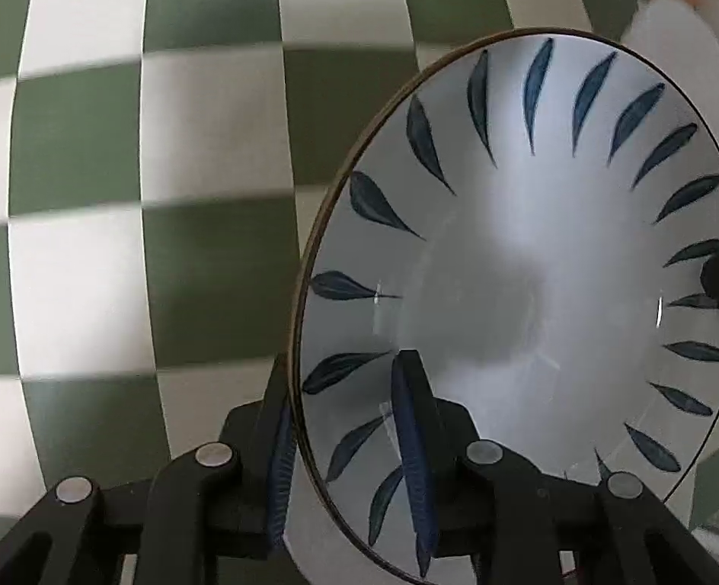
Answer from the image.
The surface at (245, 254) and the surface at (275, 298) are 25mm apart.
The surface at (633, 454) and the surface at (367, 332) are 109mm apart.
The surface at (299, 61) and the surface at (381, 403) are 179mm apart.
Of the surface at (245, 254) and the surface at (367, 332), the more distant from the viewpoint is the surface at (245, 254).
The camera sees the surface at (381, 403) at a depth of 125mm.
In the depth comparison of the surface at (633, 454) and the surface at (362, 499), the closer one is the surface at (362, 499).
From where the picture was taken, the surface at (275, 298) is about 217mm away.
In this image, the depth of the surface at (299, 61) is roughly 218mm.
